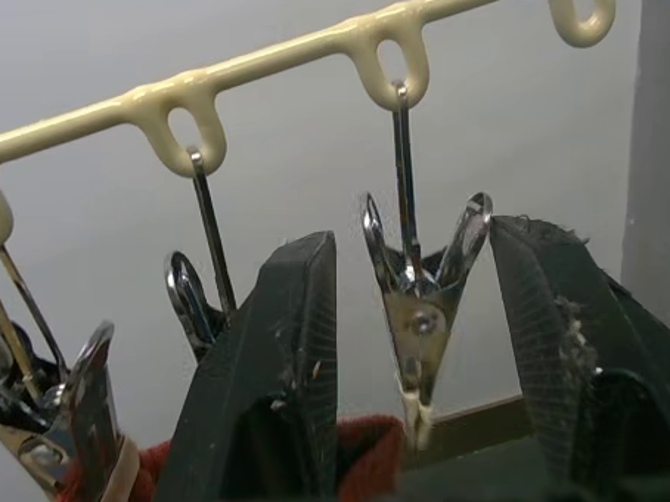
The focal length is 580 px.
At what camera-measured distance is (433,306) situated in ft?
0.39

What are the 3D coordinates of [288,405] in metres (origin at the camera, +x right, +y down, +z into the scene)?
(-0.005, 0.017, 0.068)

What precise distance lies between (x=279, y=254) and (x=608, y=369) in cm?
5.7

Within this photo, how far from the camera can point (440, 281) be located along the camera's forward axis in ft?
0.38

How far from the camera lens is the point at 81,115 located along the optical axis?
12.7 cm

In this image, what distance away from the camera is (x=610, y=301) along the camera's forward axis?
7.2cm

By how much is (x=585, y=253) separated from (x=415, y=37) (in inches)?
2.73

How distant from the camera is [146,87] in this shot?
0.13 m

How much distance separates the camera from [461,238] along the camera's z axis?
0.12 meters

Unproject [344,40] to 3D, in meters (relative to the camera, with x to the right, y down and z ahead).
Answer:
(0.002, -0.047, 0.126)

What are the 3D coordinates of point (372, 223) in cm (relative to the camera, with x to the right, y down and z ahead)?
(0.9, -0.6, 13.3)

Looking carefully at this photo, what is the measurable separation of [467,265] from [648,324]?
1.83 inches

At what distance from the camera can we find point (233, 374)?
0.235 ft

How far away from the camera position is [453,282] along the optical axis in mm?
116

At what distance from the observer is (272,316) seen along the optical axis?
0.08 m
